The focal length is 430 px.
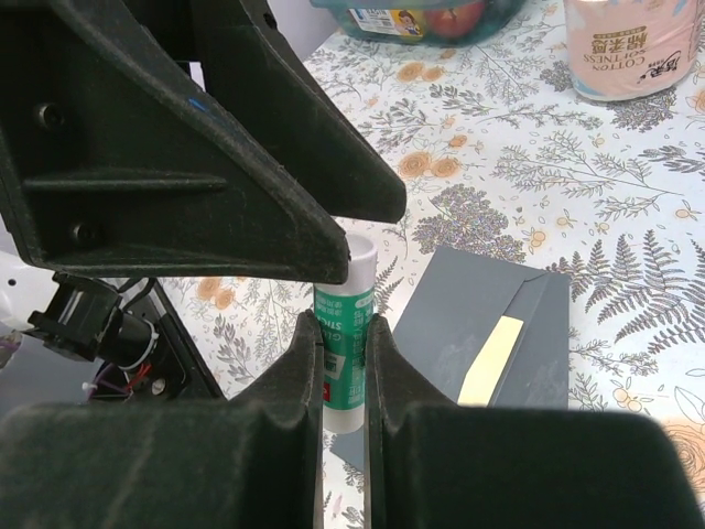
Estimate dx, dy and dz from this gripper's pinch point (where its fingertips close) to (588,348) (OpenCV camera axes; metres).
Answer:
(0.181, 0.041, 0.178)

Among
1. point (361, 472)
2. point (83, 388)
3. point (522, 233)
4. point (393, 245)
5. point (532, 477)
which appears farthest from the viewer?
point (83, 388)

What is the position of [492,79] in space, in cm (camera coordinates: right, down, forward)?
(17.0, -23.0, 52.3)

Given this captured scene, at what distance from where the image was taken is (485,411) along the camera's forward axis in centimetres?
3.4

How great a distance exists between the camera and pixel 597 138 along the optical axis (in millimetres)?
416

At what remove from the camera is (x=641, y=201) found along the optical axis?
0.366 meters

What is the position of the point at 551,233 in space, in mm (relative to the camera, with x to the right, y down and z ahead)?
(179, -33, 388)

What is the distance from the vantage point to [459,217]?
0.442 meters

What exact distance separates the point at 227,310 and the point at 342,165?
418 millimetres

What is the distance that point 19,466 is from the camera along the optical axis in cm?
3.1

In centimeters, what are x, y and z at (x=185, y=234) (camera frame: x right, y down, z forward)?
(-4.5, -0.9, 11.5)

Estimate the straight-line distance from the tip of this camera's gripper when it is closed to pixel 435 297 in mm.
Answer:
270

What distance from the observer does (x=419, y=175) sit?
0.498 metres

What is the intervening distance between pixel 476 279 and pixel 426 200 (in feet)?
0.390

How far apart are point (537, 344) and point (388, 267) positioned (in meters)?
0.167

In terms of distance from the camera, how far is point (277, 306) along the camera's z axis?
1.617 feet

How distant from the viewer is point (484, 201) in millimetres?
438

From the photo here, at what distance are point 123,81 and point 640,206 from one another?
0.397m

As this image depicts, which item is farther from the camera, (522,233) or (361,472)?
(522,233)

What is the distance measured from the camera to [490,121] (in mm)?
490

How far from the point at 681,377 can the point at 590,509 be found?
340 millimetres

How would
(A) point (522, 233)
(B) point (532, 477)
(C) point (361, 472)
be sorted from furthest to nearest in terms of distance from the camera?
1. (A) point (522, 233)
2. (C) point (361, 472)
3. (B) point (532, 477)

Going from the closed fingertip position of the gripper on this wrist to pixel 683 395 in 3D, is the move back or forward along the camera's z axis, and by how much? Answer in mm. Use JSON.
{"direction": "forward", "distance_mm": 138}

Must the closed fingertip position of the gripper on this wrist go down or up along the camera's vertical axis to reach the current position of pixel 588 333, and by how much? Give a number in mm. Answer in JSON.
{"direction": "down", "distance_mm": 30}

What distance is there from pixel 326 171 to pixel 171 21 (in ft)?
0.229

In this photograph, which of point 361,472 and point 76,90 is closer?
point 76,90

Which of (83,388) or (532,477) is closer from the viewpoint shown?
(532,477)
